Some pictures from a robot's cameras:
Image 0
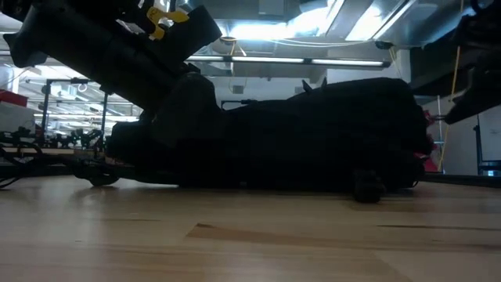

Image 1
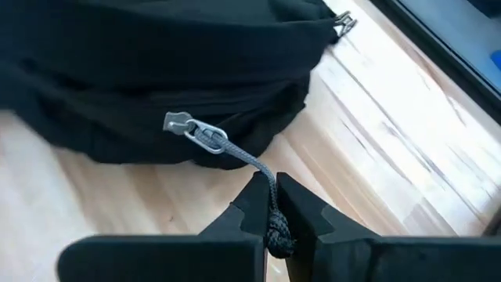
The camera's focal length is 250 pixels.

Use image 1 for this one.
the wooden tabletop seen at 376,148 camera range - 10 inches.
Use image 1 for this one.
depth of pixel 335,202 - 9 inches.
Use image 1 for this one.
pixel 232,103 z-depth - 8 inches.
